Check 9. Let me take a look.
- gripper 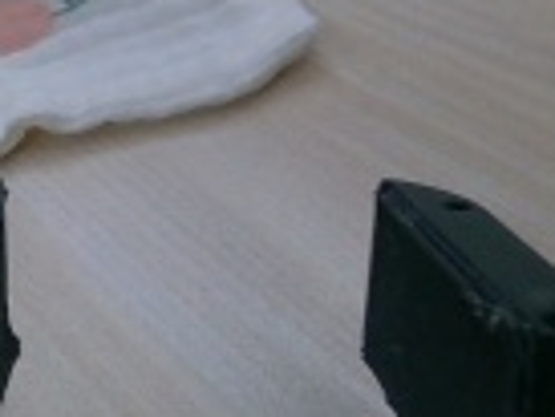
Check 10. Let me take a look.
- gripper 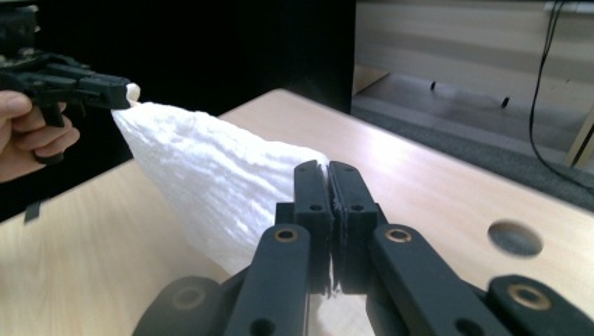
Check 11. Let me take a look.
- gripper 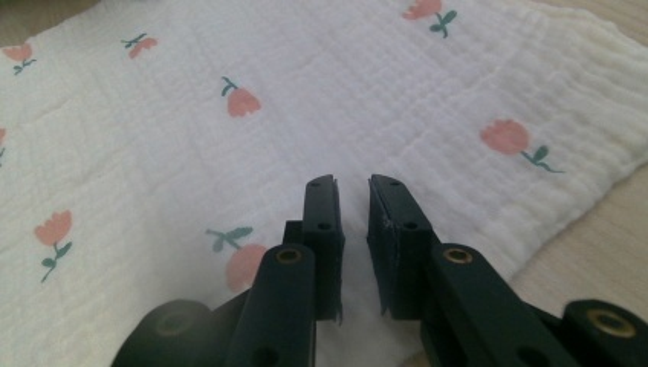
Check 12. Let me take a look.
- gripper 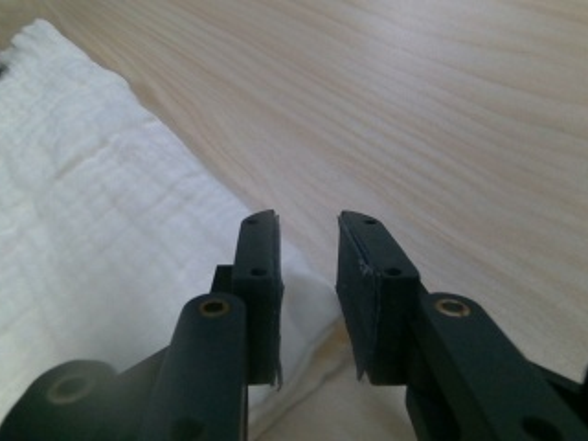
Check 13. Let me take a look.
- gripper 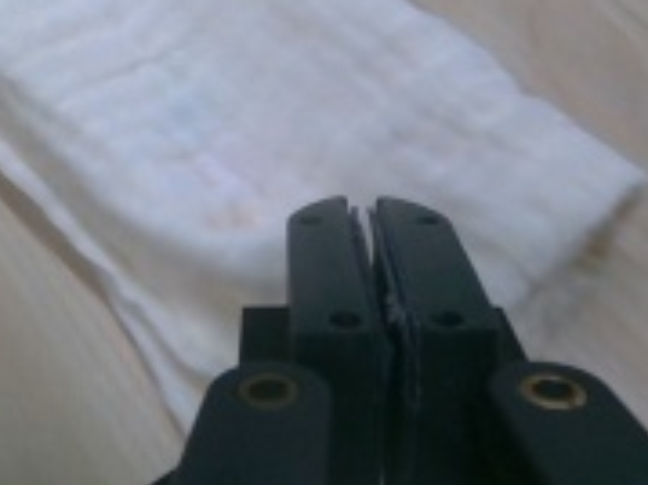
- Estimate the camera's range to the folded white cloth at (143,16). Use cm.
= 14.2
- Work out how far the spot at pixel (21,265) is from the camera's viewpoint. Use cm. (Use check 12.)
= 14.6
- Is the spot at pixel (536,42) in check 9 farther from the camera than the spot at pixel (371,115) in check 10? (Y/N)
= N
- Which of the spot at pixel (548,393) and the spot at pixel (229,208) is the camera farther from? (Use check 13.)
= spot at pixel (229,208)
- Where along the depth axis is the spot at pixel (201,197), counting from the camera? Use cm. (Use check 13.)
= 11.3
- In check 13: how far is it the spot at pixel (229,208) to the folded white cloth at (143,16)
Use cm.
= 5.2
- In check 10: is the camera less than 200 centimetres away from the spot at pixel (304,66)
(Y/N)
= Y
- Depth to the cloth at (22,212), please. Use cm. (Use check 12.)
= 16.3
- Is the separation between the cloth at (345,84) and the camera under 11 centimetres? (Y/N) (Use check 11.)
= N
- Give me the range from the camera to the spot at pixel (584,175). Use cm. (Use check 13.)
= 12.3
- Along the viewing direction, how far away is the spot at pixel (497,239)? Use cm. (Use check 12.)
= 12.9
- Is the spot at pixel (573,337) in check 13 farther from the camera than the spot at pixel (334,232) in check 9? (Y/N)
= N
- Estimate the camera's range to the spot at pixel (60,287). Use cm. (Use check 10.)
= 37.6
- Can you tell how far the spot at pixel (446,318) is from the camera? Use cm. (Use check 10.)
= 4.6
